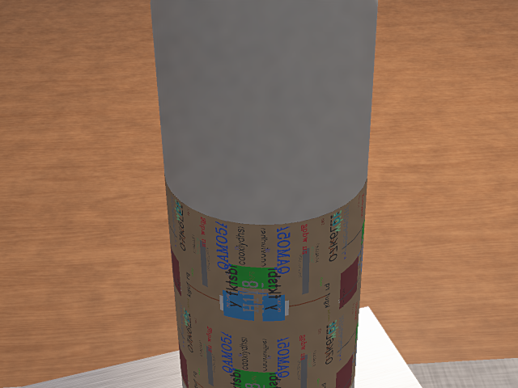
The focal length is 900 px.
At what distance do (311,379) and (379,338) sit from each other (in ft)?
0.423

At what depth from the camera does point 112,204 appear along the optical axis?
214.5cm

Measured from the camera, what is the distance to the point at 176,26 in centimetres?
32.2

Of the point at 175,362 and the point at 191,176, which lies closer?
the point at 191,176

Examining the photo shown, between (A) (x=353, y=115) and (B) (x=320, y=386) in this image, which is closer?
(A) (x=353, y=115)

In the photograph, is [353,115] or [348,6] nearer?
[348,6]

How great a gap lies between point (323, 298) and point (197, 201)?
7.1 cm

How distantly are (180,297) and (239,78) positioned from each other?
0.409ft

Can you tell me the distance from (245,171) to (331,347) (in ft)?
0.346

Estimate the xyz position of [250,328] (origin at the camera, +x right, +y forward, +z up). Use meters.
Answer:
(-0.004, 0.383, -0.058)

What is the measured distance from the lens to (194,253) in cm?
37.5

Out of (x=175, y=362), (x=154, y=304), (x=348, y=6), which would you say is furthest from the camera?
(x=154, y=304)

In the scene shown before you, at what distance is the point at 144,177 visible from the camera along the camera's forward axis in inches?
88.51

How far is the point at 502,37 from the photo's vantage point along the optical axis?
295.1cm

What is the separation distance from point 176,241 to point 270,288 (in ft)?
0.154

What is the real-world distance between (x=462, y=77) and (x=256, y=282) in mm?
2447

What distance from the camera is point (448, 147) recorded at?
2.352 metres

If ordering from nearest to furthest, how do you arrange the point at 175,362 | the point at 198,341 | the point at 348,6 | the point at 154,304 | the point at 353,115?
the point at 348,6
the point at 353,115
the point at 198,341
the point at 175,362
the point at 154,304

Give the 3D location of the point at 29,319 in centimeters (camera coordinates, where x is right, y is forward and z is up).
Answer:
(-46.1, 179.9, -25.3)

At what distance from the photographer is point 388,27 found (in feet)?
9.970

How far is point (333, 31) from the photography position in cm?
31.7

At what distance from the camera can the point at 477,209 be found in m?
2.107

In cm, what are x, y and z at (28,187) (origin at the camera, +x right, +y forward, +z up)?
(-56.9, 221.4, 1.5)
